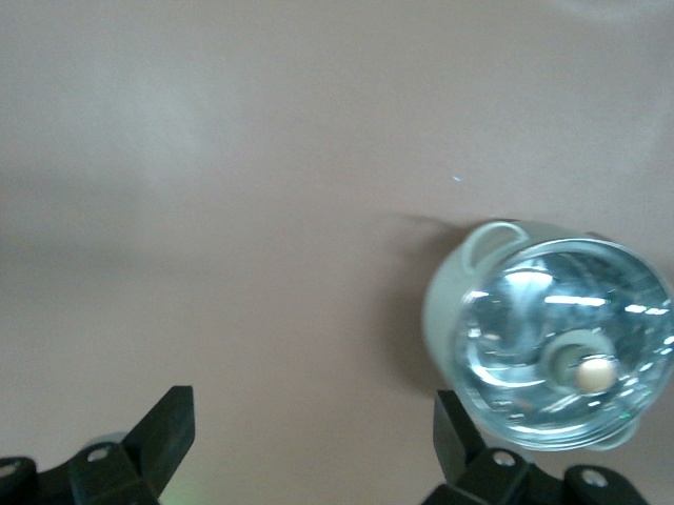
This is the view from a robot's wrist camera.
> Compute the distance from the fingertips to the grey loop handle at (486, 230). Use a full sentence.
Right now, the grey loop handle at (486, 230) is 0.309 metres from the gripper tips.
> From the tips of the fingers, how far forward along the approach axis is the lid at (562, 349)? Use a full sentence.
Depth-wise, along the approach, the lid at (562, 349) lies in front of the fingers by 0.220 metres.
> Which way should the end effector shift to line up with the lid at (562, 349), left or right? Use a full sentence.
In this image, the lid at (562, 349) sits on the gripper's right.
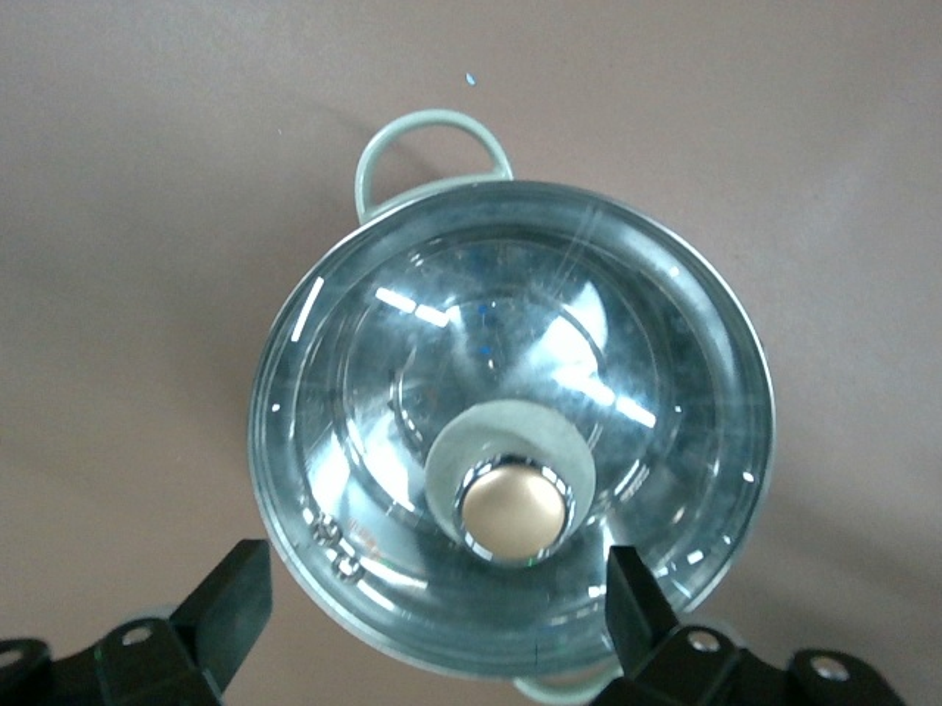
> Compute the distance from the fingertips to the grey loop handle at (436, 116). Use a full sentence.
Right now, the grey loop handle at (436, 116) is 0.183 metres from the gripper tips.
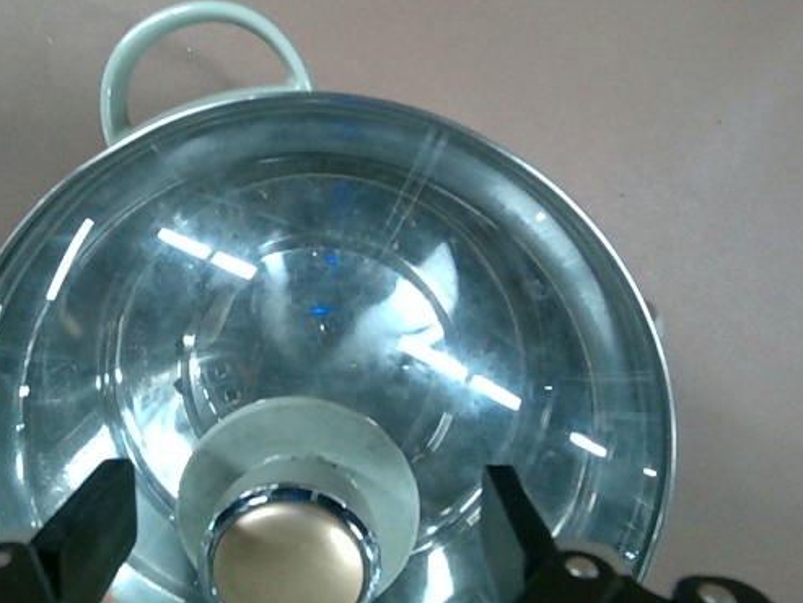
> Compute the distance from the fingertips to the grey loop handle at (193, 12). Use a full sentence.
Right now, the grey loop handle at (193, 12) is 0.151 metres from the gripper tips.
